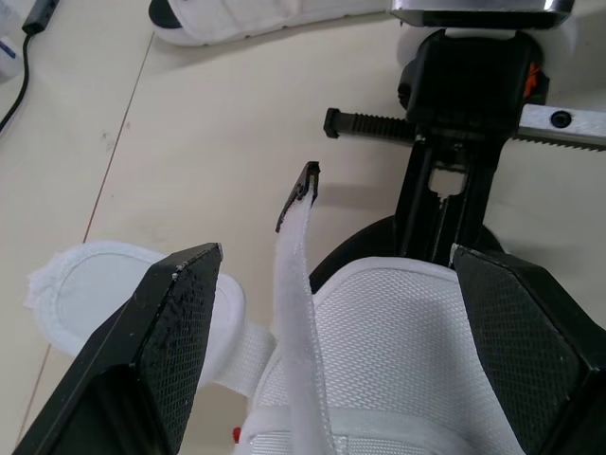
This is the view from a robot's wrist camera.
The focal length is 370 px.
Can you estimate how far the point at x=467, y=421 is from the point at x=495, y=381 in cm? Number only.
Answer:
2.0
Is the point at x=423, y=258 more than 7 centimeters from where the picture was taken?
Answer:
yes
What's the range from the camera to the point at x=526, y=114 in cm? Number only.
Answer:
12.4
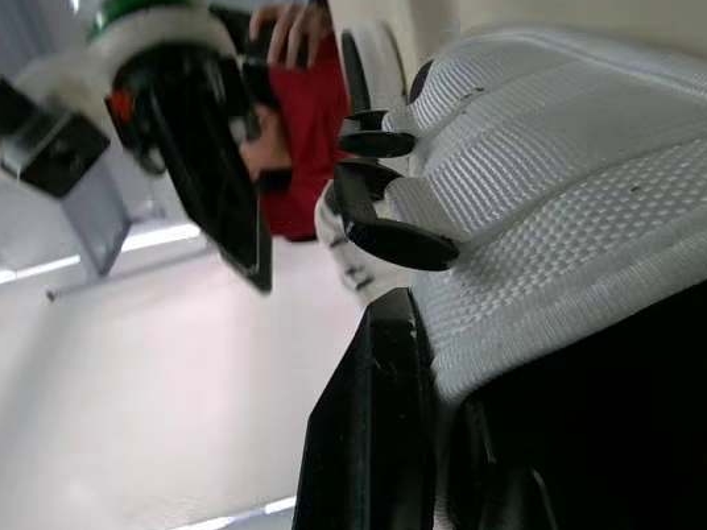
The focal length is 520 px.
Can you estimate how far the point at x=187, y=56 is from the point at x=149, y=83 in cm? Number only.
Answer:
2.1
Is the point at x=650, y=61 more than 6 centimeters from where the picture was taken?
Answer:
yes
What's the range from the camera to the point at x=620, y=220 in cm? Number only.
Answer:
6.5
